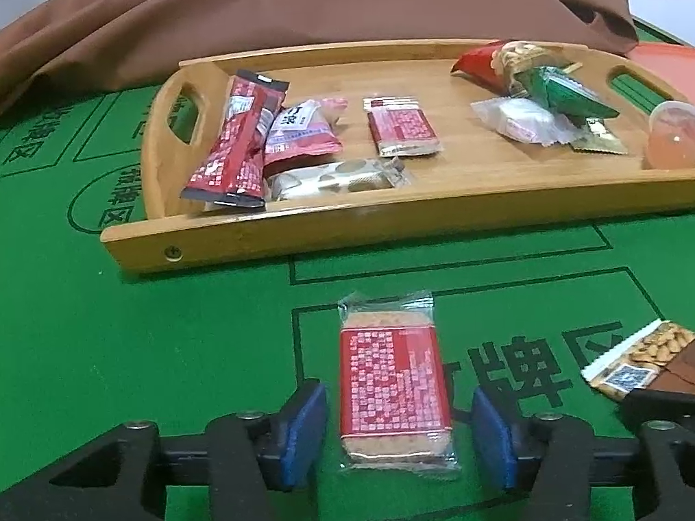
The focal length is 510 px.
**If this photo were mirrored side-to-side, on which side of centre would the wooden tray at pixel column 475, row 221 be: left or right?**
left

**Relative to the jelly cup, is steering to the left a move toward or away from it?**
away from

**If someone pokes the right side of the jelly cup from the camera's perspective, does it slide farther or closer with respect to the red snack bar packet at pixel column 396, row 386?**
closer

